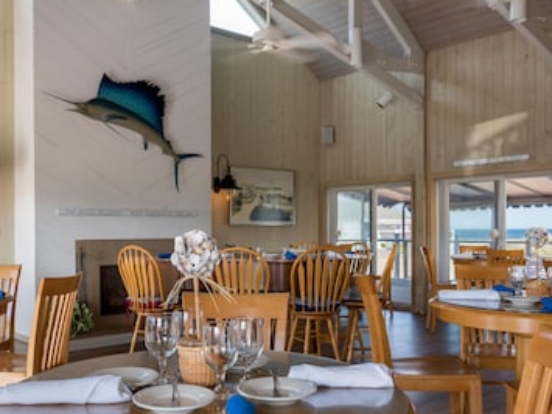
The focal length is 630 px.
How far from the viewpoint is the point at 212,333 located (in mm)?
1424

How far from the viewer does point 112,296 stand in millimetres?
6911

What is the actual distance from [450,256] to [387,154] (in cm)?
174

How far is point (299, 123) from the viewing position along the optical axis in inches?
403

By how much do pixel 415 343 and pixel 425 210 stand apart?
2873mm

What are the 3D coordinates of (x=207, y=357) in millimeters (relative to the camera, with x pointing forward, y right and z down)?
(1428, -159, 347)

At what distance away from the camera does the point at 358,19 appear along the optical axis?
7575 mm

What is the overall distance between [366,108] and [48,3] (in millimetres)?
5030

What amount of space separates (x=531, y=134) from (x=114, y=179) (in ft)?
16.7

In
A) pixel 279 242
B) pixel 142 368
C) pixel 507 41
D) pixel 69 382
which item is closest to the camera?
pixel 69 382

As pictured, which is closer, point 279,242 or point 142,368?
point 142,368

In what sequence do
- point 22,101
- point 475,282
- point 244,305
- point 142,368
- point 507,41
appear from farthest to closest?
point 507,41 > point 22,101 > point 475,282 > point 244,305 > point 142,368

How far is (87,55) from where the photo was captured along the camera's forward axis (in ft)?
22.3

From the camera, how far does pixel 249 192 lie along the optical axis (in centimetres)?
945

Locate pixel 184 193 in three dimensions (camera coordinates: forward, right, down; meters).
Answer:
(7.54, -1.12, -0.16)

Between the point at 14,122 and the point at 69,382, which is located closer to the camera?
the point at 69,382

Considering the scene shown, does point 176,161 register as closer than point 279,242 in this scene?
Yes

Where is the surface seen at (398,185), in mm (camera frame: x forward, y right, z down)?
(9638, 1838, -309)

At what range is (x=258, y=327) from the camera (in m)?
1.50

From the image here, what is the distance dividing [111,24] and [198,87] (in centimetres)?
127

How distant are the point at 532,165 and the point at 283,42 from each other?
13.0 ft

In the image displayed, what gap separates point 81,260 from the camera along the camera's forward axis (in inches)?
262

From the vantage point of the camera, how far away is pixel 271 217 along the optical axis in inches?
383
